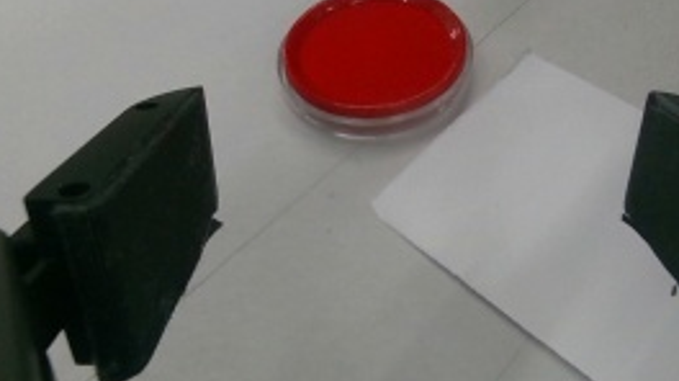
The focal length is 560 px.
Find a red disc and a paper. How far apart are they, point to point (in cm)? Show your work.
Red disc: pixel (376, 45), depth ≈ 22.8 cm
Paper: pixel (505, 202), depth ≈ 19.3 cm
Difference in the image plane ≈ 7.7 cm
Depth difference = 22.8 − 19.3 = 3.5 cm
Straight-line distance = √(difference in the image plane² + depth difference²) = √(7.7² + 3.5²) = 8.5 cm
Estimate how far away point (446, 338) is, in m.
0.166
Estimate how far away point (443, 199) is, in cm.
19.5
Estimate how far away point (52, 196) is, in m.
0.068
